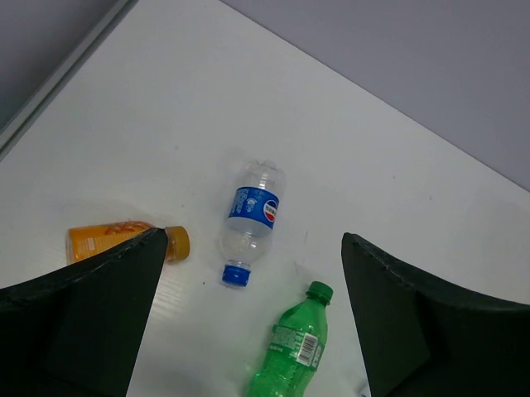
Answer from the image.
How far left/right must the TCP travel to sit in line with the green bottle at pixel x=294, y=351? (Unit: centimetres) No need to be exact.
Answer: Close to 4 cm right.
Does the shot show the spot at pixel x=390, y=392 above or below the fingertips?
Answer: The spot at pixel x=390, y=392 appears below the fingertips in the shot.
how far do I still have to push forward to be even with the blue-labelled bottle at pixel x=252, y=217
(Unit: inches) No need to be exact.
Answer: Estimated 6 in.
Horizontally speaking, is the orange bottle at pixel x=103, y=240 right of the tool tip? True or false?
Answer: false
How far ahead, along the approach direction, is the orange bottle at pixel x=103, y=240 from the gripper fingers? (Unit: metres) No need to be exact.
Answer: 0.08 m or so.
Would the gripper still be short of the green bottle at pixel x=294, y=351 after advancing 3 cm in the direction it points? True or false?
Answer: false
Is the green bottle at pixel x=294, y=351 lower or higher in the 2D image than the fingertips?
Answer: In the 2D image, the green bottle at pixel x=294, y=351 appears lower than the fingertips.
